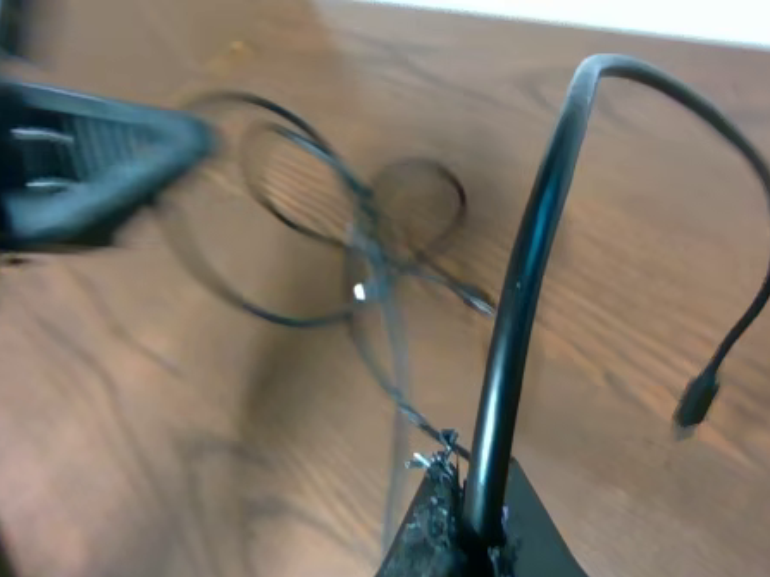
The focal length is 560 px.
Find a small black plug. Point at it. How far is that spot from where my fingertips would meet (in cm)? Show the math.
Where the fingertips would meet: at (457, 513), depth ≈ 9.5 cm
Small black plug: at (701, 388), depth ≈ 34.9 cm
Forward = object depth − fingertip depth = 34.9 − 9.5 = 25.4 cm
Right of the fingertips ≈ 15.3 cm
Down from the fingertips ≈ 1.6 cm
Distance = √(forward² + right² + down²) = √(25.4² + 15.3² + 1.6²) = 29.7 cm
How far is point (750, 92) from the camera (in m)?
0.462
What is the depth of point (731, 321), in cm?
36.6
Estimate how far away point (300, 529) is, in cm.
39.2
